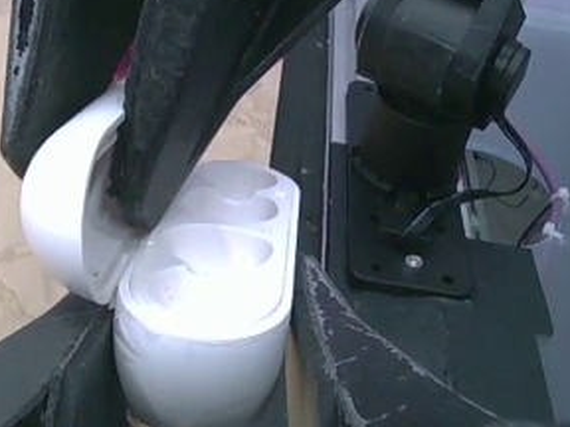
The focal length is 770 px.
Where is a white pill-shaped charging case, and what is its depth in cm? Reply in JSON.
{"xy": [196, 287], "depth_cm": 10.9}
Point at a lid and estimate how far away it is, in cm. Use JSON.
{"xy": [78, 232], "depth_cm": 10.3}
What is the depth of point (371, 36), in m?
0.408
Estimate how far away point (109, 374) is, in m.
0.100
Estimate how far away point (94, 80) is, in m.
0.123
